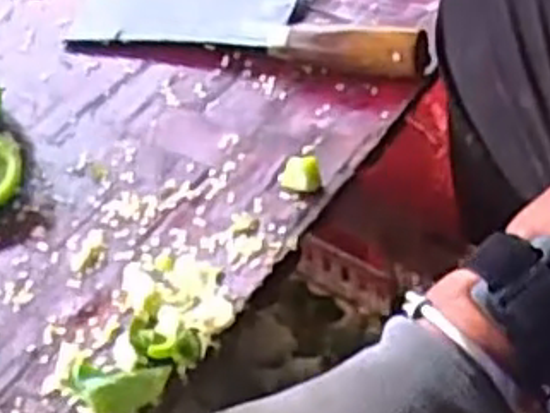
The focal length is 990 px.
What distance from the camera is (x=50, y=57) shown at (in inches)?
26.57

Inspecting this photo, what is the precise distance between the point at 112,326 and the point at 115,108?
16.2 cm

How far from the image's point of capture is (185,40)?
66.1 cm

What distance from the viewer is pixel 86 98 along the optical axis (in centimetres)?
64.0

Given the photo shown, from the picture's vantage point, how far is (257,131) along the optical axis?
0.60 m

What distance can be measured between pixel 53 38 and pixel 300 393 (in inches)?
16.85

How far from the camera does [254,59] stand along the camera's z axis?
635 millimetres

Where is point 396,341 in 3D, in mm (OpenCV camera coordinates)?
(41, 46, 332)

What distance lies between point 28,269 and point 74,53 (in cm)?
17.4

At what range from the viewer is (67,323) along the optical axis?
1.743 feet

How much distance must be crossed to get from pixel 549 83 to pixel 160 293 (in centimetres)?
22.5

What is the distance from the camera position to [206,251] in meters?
0.54

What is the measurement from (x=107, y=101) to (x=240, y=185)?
0.12 metres

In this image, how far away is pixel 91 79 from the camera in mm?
655

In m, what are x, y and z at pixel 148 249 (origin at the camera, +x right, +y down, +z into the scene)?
(-0.066, 0.023, 0.544)

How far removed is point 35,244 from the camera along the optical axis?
569 millimetres

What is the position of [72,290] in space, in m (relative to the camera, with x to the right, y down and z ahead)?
(-0.105, 0.045, 0.543)

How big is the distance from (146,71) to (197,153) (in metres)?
0.09
